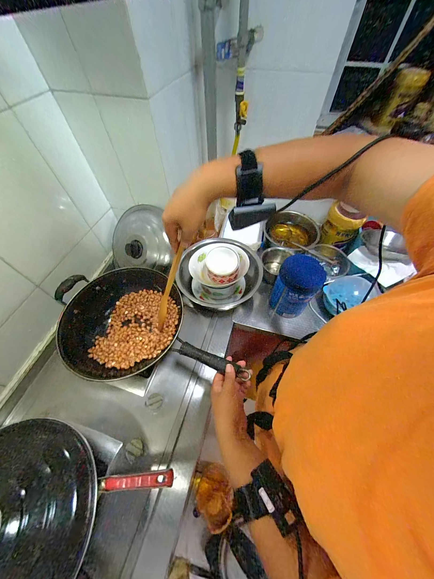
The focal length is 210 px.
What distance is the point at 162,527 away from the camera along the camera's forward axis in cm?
84.1

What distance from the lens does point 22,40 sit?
1.363 feet

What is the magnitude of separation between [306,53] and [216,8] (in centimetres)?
23.0

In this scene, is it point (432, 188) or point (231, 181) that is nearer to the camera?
point (432, 188)

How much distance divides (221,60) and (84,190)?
1.793ft

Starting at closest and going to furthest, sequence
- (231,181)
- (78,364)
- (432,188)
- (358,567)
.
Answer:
(358,567), (432,188), (231,181), (78,364)

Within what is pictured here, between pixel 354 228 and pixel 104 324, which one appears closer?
pixel 104 324

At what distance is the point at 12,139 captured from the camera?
0.471m

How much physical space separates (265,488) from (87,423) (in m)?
0.497

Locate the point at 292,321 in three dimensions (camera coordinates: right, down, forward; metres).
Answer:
(0.261, 0.110, 0.718)

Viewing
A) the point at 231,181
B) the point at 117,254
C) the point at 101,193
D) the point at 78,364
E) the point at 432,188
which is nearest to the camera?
the point at 432,188

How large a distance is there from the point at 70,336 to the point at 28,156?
45.8 cm

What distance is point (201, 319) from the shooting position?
0.719 metres

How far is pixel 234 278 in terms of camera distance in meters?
0.667

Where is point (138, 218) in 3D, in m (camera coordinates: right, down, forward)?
(-0.272, -0.246, 0.724)

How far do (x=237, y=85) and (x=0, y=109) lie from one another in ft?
1.787

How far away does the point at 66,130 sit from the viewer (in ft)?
1.802

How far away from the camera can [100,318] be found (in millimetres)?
620

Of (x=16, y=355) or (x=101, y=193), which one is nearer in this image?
(x=16, y=355)

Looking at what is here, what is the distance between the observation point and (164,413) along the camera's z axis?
0.577 meters

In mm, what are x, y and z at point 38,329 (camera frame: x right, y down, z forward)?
(-530, 120, 618)

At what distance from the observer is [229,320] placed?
0.720m

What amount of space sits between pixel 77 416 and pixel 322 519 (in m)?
0.602
